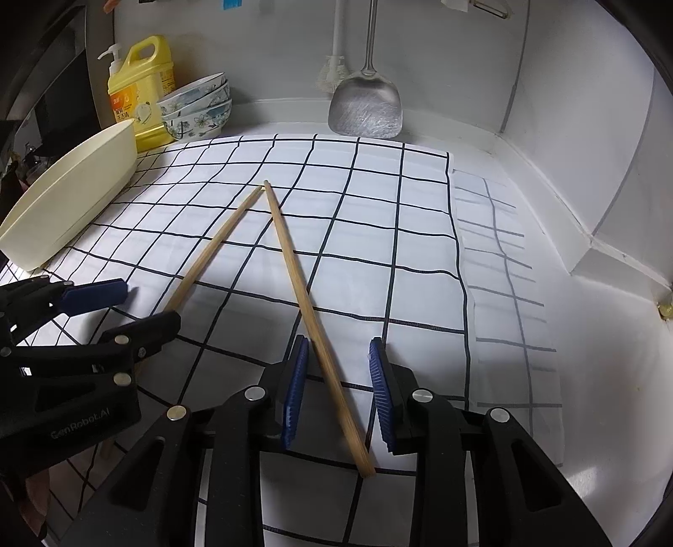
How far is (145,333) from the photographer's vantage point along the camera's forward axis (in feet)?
0.321

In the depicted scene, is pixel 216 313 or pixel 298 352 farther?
pixel 216 313

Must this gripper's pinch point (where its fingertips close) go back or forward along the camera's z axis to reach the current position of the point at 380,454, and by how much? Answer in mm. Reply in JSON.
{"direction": "back", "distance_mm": 33}

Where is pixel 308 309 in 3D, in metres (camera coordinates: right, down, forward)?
(-0.016, 0.012, 0.140)

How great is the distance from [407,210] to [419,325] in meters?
0.108

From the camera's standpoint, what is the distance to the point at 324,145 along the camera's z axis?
244mm

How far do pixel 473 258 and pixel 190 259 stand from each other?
20.6cm

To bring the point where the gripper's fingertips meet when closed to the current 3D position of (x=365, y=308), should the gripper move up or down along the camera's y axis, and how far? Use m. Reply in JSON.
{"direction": "up", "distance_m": 0.025}

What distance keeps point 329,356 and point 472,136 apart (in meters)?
0.404

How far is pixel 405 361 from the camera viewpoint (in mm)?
124

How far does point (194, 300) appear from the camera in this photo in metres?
0.143

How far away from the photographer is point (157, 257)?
164mm

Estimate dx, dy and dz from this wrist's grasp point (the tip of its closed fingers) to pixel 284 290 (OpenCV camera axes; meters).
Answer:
(-0.033, -0.035, 0.021)

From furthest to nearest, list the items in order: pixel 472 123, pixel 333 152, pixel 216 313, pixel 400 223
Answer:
pixel 472 123 → pixel 333 152 → pixel 400 223 → pixel 216 313

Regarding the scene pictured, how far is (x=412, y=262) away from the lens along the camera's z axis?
164 millimetres

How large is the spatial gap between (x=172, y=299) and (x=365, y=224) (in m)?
0.145

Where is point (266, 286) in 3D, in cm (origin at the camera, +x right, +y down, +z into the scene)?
(-4.3, 0.0, 15.2)

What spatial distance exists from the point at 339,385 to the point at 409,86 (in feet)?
1.331

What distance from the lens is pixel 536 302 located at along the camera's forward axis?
15.2 centimetres

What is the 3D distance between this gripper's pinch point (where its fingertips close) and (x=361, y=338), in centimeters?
1.5

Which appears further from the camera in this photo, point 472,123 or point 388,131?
point 472,123

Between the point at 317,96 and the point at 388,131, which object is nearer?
the point at 388,131

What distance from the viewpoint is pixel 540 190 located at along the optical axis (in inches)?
8.74

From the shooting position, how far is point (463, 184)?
221 mm

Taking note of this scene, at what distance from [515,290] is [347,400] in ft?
0.467

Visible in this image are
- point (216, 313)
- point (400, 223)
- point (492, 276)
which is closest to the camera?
point (216, 313)

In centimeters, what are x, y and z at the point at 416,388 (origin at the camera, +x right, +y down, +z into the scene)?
(2.6, 3.4, 8.0)
